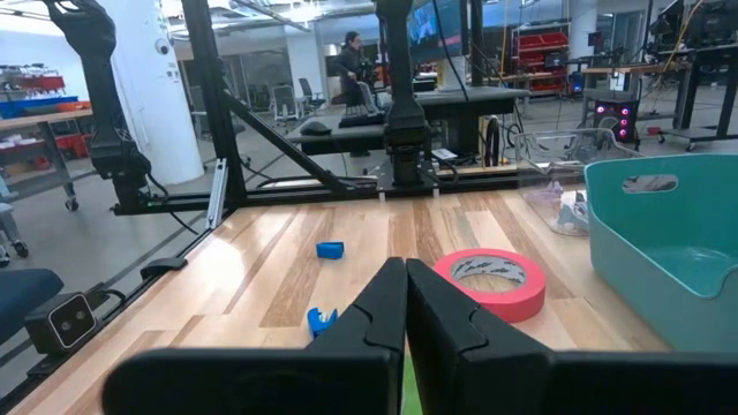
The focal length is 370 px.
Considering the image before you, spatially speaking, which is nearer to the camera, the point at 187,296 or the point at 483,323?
the point at 483,323

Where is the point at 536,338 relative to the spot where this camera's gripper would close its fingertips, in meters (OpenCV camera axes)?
(0.143, 0.101, 0.234)

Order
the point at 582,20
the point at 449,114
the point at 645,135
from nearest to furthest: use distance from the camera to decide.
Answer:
the point at 449,114 → the point at 645,135 → the point at 582,20

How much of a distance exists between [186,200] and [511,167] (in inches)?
27.81

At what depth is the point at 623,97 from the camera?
139.62 inches

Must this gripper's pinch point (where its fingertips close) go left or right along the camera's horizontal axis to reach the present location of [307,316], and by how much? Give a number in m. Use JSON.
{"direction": "left", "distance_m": 0.079}

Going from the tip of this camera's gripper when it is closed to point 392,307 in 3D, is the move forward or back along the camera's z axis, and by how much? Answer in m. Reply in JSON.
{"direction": "back", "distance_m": 0.036}

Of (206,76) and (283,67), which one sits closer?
(206,76)

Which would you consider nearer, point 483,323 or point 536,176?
point 483,323

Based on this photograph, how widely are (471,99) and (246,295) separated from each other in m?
0.911

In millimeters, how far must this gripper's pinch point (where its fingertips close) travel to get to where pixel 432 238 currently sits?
466

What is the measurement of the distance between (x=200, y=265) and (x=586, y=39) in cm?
529.8

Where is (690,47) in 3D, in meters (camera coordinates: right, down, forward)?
(2.949, -1.484, 3.422)

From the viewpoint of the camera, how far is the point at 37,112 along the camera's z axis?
9.941ft

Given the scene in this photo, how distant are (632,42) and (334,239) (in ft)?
16.949

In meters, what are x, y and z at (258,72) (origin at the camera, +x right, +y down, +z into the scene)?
(-1.381, -1.696, 4.625)

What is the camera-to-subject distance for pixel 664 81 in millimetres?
3843

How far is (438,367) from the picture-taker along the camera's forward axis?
0.070m

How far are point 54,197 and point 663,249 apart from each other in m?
5.326

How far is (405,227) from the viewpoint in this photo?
23.99 inches

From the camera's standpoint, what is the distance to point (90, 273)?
2.290 m

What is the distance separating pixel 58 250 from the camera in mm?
2698

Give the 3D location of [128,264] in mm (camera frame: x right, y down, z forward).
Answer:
(-1539, 356, 2365)

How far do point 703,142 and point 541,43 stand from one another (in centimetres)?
206.5

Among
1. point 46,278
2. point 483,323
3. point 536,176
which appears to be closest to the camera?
point 483,323

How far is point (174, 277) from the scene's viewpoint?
521mm

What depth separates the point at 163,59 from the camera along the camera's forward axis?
11.666ft
